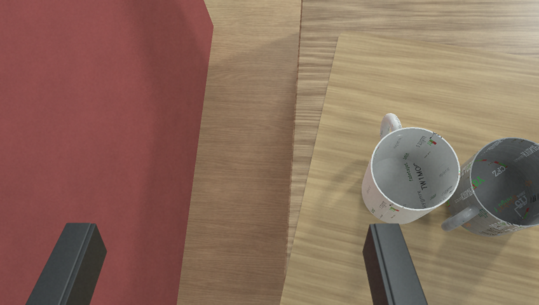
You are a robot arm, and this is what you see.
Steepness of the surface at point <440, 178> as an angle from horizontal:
89°
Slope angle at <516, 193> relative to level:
0°
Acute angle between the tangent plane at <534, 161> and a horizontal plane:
90°
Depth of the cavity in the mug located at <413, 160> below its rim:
8.5 centimetres
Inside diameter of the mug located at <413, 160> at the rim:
7.2 centimetres
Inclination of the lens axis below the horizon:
71°
